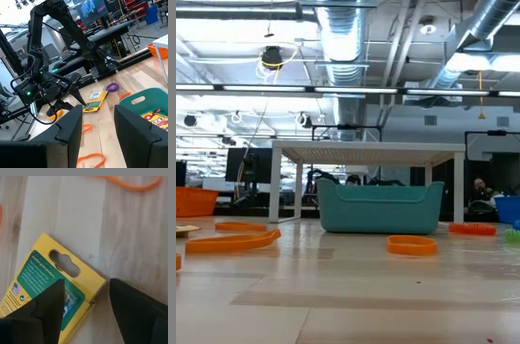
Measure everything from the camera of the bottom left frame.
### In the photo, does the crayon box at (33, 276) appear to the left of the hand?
yes

